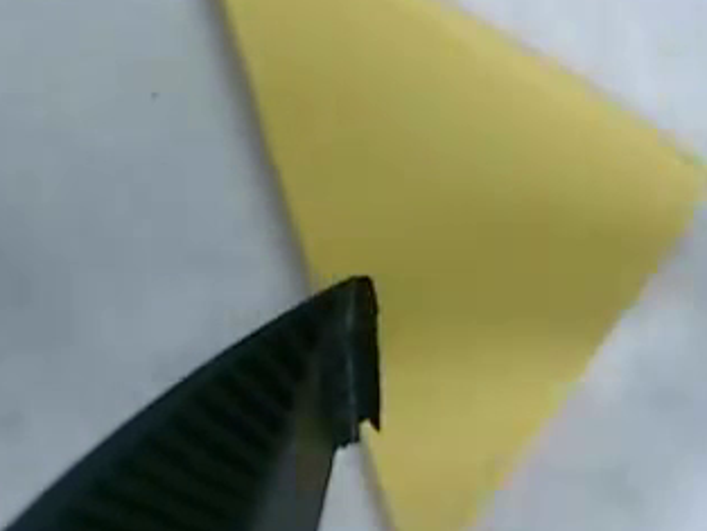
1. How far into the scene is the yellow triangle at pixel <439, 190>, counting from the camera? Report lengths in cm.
roughly 12.4 cm
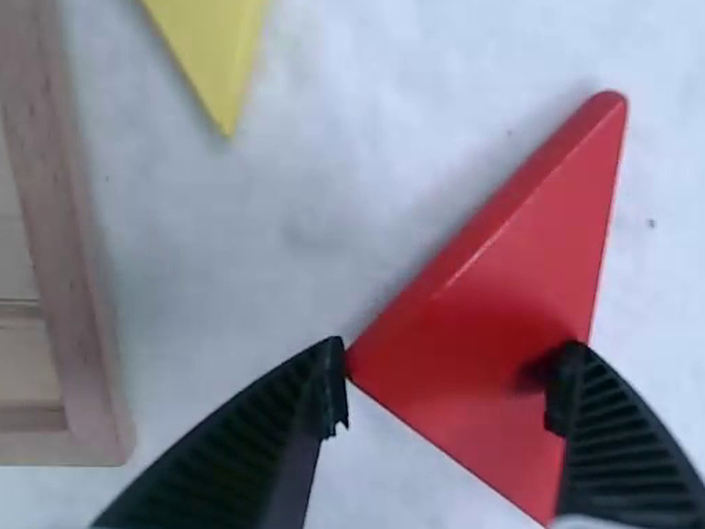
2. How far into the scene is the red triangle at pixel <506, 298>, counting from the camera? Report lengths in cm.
roughly 11.6 cm
